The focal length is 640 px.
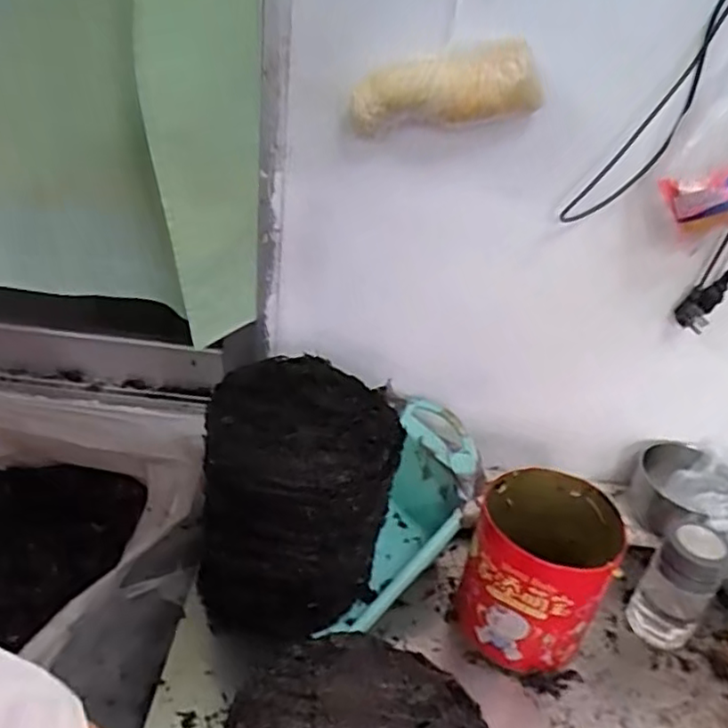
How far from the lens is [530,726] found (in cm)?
70.3

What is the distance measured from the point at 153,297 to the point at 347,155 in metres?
0.30

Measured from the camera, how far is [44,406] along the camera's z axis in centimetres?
94.5

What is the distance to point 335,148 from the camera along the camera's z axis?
74.8cm

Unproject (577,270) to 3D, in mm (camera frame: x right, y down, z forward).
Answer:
(281, -124, 846)

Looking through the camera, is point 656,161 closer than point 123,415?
Yes

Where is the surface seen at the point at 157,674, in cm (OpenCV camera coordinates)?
(-22.8, 34.3, 70.9)

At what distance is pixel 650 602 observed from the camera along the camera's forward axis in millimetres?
821

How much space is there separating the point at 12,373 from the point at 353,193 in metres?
0.57

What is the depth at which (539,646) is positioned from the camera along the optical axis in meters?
0.73

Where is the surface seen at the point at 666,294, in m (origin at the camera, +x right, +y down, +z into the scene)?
(0.394, -0.091, 0.838)

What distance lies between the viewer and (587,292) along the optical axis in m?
0.86

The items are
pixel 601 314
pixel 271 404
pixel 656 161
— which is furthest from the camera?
pixel 601 314

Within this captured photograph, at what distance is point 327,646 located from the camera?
0.58 m

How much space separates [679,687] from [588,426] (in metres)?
0.36

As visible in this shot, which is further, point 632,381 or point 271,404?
point 632,381

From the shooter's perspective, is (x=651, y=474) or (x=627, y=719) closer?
(x=627, y=719)

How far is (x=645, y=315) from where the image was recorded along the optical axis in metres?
0.86

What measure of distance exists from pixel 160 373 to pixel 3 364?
0.25m

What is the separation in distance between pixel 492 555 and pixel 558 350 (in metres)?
0.34

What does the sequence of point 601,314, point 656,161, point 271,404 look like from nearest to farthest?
point 271,404, point 656,161, point 601,314

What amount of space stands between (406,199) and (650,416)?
50.0cm

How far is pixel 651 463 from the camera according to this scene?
947 mm
